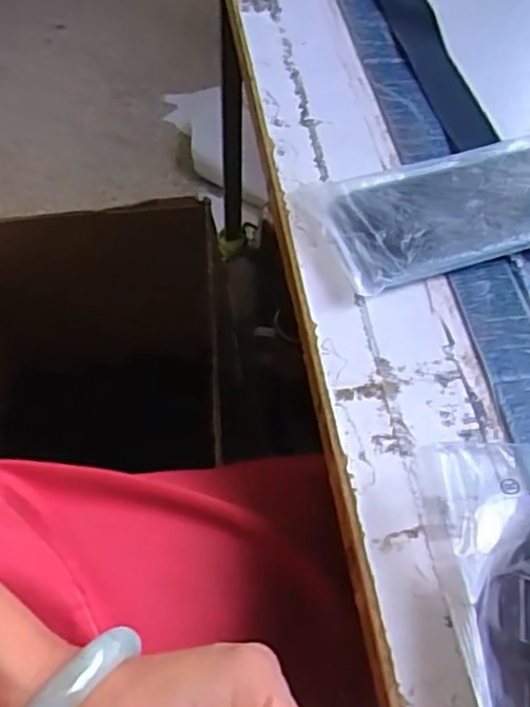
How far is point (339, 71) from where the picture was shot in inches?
20.60

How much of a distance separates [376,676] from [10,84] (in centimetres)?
179.5

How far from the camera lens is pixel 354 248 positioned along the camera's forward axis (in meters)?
0.40

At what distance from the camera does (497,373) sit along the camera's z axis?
1.198 ft

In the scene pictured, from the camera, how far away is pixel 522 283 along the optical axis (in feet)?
1.31

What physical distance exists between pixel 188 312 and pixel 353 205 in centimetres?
62.3

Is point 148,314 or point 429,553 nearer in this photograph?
point 429,553

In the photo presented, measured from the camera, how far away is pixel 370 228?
0.40 m

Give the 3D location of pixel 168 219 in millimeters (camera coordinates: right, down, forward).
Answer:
(-129, -178, 892)

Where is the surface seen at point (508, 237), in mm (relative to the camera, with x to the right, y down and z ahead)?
(149, -71, 407)

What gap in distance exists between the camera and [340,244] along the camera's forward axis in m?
0.41

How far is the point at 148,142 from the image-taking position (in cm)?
161.0

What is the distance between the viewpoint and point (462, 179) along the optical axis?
1.427ft

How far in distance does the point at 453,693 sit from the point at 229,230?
928 millimetres

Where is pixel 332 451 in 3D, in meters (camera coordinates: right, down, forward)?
(0.034, 0.050, 0.341)

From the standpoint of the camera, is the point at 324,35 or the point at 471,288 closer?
the point at 471,288

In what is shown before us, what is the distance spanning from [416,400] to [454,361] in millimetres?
36

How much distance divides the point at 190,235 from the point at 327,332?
0.57 meters

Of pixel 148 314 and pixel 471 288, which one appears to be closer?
pixel 471 288

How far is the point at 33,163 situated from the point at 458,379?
4.538 feet

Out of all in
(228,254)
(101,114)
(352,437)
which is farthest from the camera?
(101,114)

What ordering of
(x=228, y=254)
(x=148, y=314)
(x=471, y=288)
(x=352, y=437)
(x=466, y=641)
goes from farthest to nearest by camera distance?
(x=228, y=254), (x=148, y=314), (x=471, y=288), (x=352, y=437), (x=466, y=641)

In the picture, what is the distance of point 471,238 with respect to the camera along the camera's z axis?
40.6 cm
